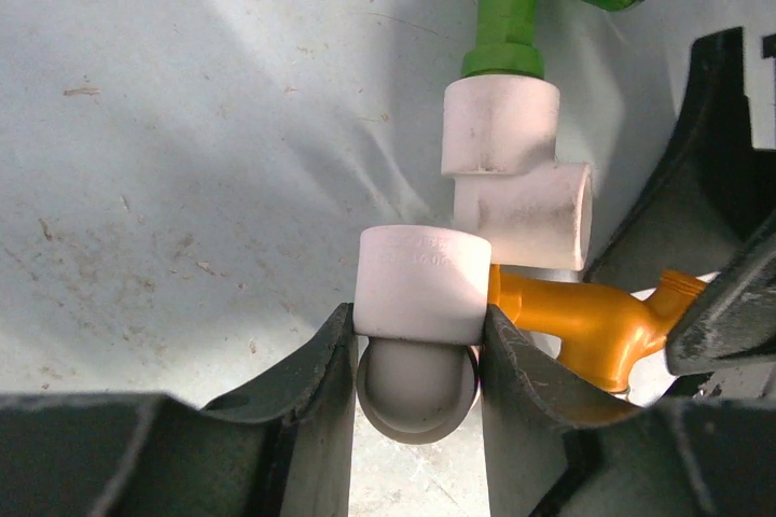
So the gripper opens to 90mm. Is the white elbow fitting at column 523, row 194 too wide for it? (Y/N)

N

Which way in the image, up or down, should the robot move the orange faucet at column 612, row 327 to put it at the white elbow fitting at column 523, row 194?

up

